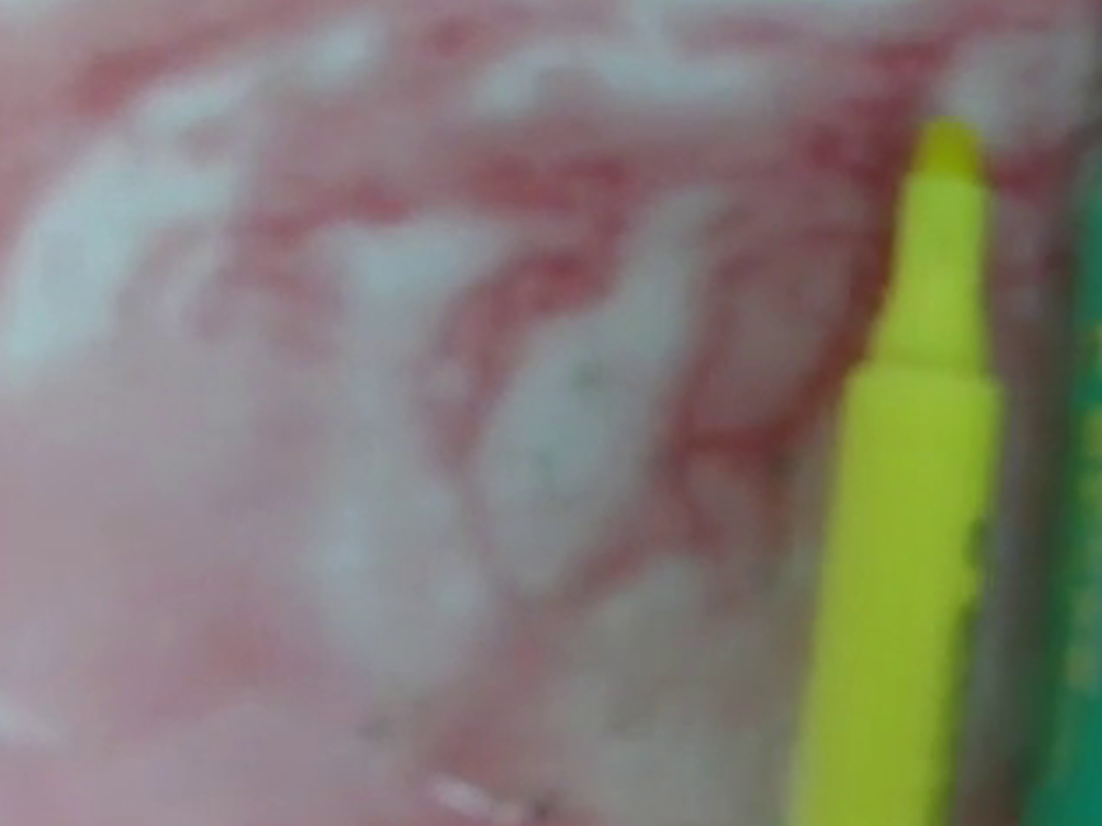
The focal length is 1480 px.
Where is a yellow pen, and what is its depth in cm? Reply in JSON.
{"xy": [911, 551], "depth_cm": 13.3}
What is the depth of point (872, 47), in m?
0.16
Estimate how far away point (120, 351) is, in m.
0.15
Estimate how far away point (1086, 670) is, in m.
0.13
